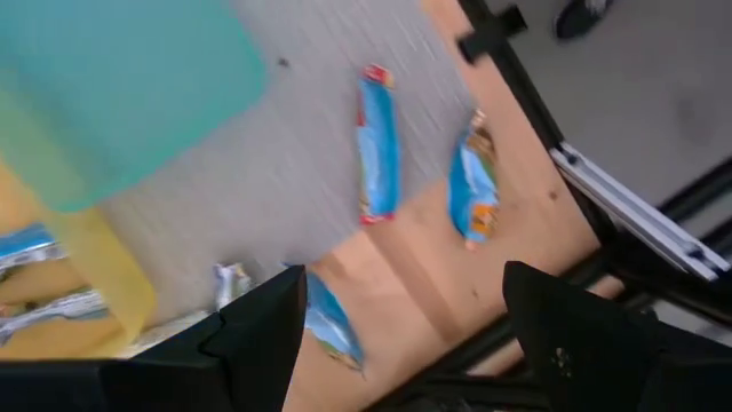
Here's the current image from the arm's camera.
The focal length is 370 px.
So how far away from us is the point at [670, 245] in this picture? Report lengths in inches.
I'd say 10.1 in.
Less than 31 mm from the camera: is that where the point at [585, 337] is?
No.
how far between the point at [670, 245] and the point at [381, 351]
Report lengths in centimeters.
About 24.9 cm, straight-line.
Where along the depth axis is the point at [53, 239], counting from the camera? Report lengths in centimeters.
That's 29.2 cm.
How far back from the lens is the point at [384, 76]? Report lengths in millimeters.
About 304 mm.
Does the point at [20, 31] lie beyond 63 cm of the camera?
No.
